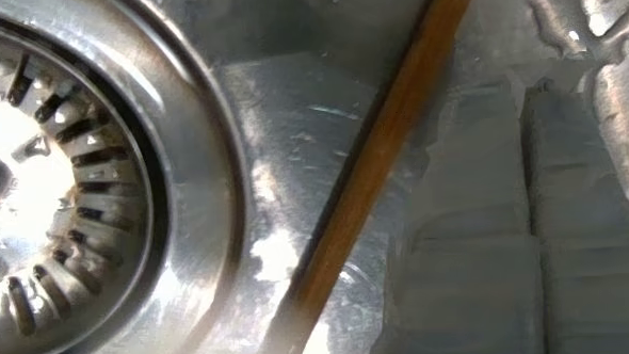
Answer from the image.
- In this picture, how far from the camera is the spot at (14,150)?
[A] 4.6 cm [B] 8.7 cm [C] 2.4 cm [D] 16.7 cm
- [D]
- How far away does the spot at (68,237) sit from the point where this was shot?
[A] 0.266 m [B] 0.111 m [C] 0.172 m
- [C]
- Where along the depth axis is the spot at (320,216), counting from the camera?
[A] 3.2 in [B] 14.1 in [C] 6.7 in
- [C]
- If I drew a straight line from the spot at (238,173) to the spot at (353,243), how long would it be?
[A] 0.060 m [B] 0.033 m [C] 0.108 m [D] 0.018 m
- [B]
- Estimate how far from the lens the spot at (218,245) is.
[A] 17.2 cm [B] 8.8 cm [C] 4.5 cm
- [A]
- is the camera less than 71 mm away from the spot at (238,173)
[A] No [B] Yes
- [A]
